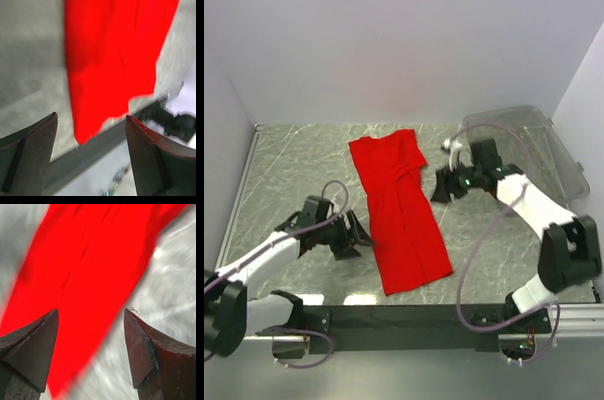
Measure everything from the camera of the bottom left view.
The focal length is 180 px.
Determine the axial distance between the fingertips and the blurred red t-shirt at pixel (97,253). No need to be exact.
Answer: 14 cm
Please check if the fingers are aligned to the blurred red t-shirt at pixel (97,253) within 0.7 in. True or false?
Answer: False
